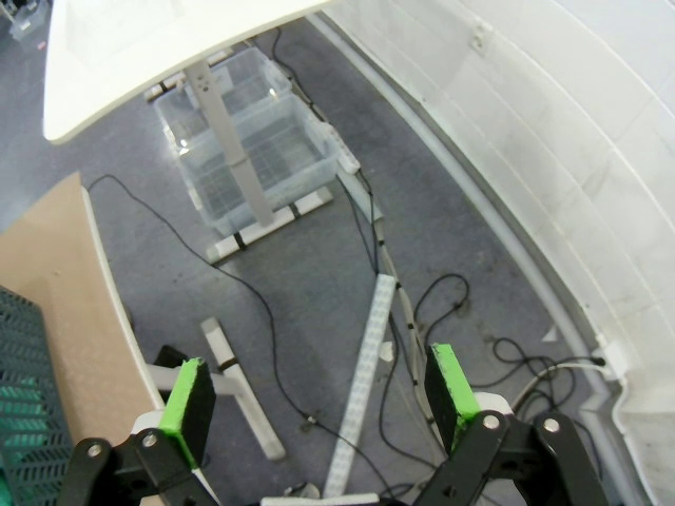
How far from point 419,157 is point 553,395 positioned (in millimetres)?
1008

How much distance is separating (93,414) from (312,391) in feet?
2.925

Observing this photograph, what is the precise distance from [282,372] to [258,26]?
3.282ft

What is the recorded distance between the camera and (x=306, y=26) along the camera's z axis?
1760mm

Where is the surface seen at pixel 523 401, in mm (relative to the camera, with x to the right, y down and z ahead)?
(620, 459, 1112)

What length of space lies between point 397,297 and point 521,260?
18.60 inches

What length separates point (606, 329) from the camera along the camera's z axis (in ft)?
3.325

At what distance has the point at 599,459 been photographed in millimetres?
997

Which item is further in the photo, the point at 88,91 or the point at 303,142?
the point at 303,142

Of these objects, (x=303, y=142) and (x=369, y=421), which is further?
(x=303, y=142)

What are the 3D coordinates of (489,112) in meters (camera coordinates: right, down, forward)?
(0.487, -0.477, 1.092)

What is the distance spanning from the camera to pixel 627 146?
26.11 inches

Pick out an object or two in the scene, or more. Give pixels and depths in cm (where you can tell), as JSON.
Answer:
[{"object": "green garment", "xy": [21, 434]}, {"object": "table", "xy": [63, 274], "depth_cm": 40.1}, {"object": "floor", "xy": [317, 242], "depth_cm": 134.4}]

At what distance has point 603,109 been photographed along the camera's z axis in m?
0.673

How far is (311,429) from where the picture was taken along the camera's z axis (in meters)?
1.137

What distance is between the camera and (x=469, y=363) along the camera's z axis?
1.173 meters

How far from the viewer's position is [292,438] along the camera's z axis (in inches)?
44.53
